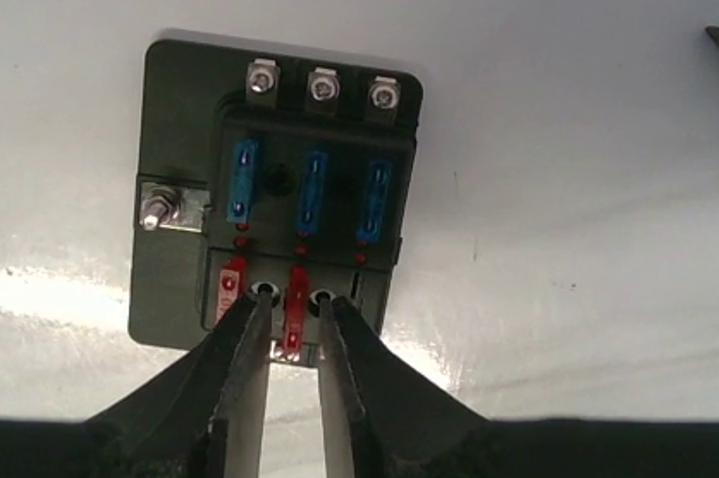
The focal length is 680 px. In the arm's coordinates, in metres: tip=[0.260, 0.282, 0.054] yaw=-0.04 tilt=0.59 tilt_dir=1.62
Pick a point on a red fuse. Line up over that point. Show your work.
Red fuse: at (298, 279)
Spot straight below the gripper: (287, 279)
Error right in the image ≈ 0.003 m
Error up in the image ≈ 0.000 m
Image right, in the arm's axes = (cos(yaw), sin(yaw)) = (cos(-0.04), sin(-0.04)) = (0.999, -0.040)
Image up, in the arm's axes = (-sin(yaw), cos(yaw)) = (0.040, 0.999)
Move = error right · image right + error up · image up = 0.003 · (0.999, -0.040) + 0.000 · (0.040, 0.999) = (0.003, 0.000) m
Target = tip + move = (0.260, 0.282) + (0.003, 0.000) = (0.263, 0.282) m
Length of the move = √(0.003² + 0.000²) = 0.003 m
Lined up already (within 0.02 m)? 0.003 < 0.02, so yes
